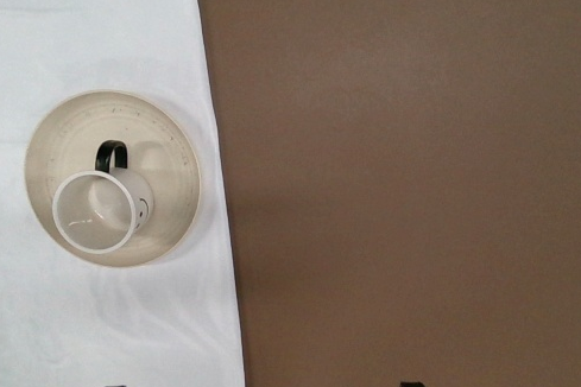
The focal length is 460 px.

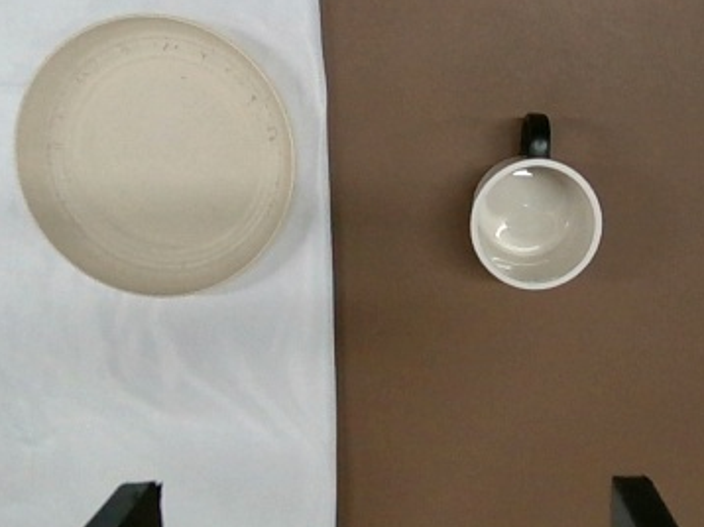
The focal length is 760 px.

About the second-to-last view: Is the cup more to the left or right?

left

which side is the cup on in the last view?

right

